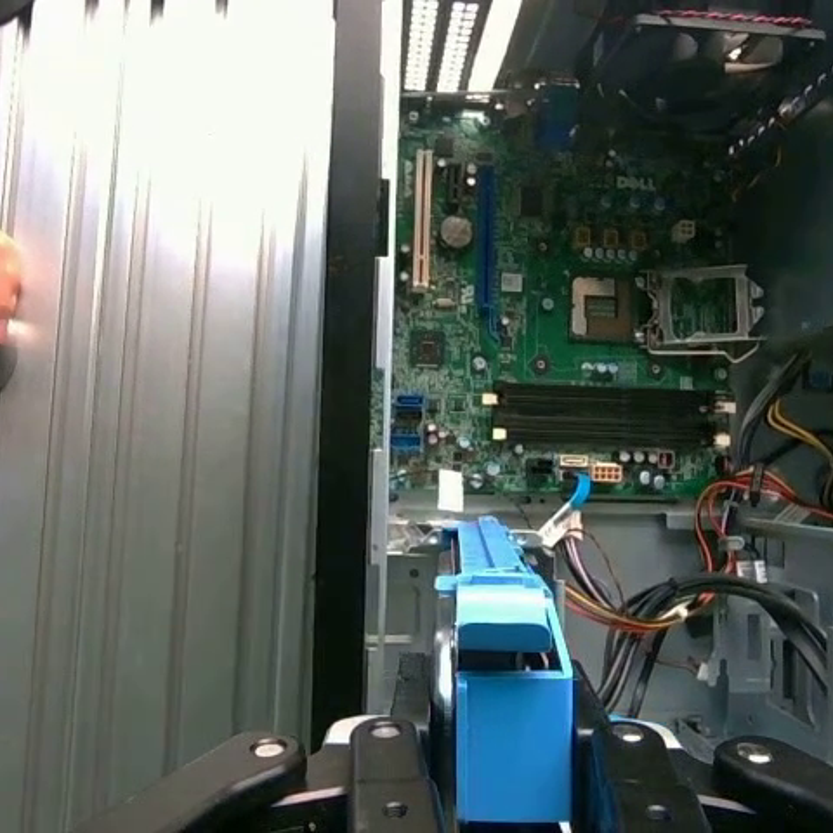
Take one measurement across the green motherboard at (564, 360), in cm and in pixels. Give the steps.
Physical size ≈ 21.8 cm
Opposite edges: (559, 490), (574, 149)
Size in the image = √((574 − 559)² + (490 − 149)²) = 341 px
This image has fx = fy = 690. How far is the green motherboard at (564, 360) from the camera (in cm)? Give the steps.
Distance from the camera = focal length × physical size / size in the image = 690 × 21.8 / 341 = 44.1 cm
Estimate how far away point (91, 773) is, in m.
0.40
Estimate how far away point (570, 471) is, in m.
0.42
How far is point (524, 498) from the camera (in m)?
0.42
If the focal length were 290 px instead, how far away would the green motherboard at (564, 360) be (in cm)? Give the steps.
Distance from the camera = focal length × physical size / size in the image = 290 × 21.8 / 341 = 18.5 cm
